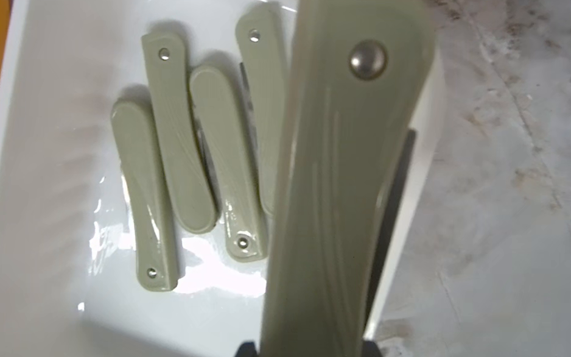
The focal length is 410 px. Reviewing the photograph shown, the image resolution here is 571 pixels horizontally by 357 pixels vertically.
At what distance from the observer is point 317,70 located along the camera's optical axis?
64 millimetres

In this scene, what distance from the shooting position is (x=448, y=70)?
7.87 inches

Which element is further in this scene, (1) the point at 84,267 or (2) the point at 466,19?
(1) the point at 84,267

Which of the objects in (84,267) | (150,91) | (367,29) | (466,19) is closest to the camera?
(367,29)

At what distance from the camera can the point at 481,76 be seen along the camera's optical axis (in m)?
0.199

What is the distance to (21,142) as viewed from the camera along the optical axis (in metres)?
0.179

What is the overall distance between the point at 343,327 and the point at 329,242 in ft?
0.056

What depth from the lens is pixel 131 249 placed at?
24.2 centimetres

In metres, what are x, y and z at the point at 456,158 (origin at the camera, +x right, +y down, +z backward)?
(0.090, -0.010, -0.210)

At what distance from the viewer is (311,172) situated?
0.071 m

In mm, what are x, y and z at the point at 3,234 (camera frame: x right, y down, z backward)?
(-123, 22, -192)

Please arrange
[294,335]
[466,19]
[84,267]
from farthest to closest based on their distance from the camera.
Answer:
[84,267], [466,19], [294,335]

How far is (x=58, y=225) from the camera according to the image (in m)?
0.230

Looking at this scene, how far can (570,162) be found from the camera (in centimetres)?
20.3

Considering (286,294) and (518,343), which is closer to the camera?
(286,294)

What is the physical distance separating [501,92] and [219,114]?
0.144m

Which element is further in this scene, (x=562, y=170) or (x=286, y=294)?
(x=562, y=170)

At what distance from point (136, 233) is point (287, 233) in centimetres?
17.3

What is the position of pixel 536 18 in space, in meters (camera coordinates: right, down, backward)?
(0.124, -0.074, -0.189)

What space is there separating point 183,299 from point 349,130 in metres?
0.203

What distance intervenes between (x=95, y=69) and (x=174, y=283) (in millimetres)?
114

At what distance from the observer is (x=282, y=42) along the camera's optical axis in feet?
0.658

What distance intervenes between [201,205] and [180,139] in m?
0.034
